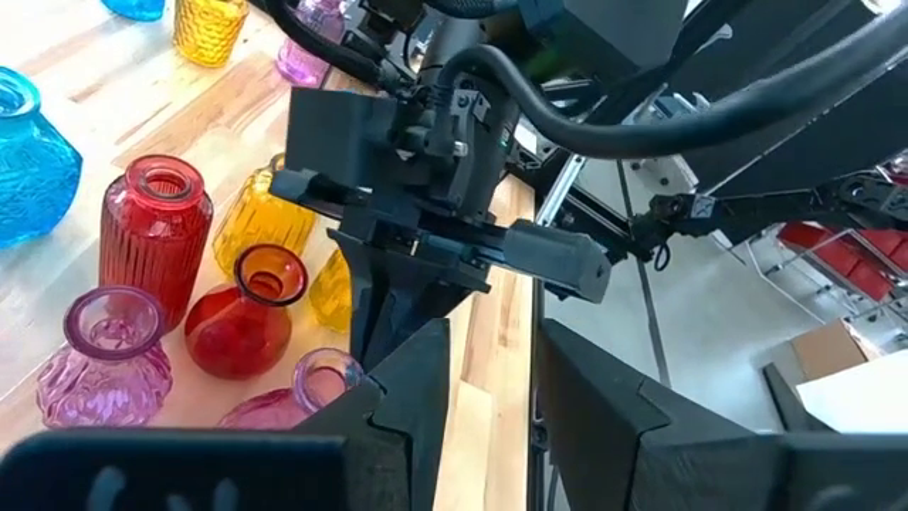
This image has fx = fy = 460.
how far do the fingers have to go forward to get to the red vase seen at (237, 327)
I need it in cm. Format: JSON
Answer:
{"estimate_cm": 16.6}
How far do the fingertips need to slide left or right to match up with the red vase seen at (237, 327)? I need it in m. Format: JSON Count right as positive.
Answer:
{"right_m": -0.153}
